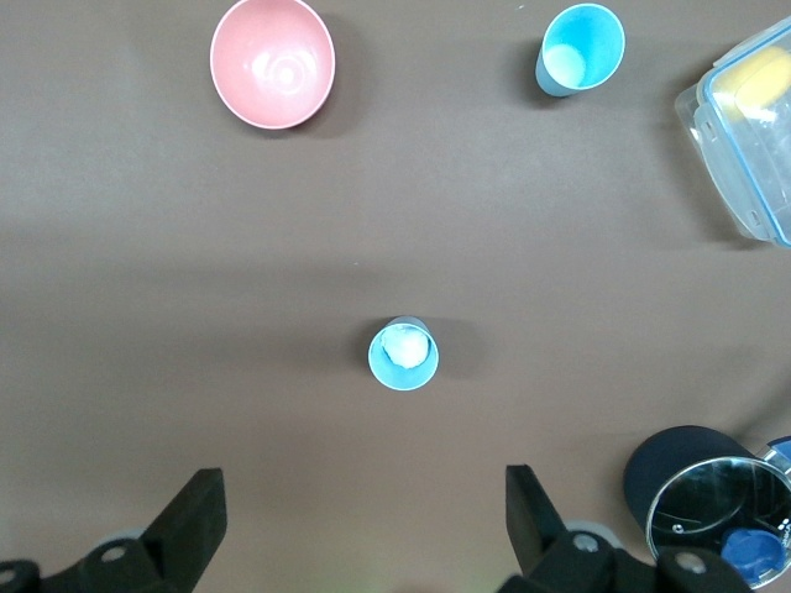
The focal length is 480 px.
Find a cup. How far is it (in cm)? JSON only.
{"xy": [583, 46], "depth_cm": 51.4}
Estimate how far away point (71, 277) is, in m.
0.622
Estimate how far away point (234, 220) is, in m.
0.591
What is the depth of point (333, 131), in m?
0.562
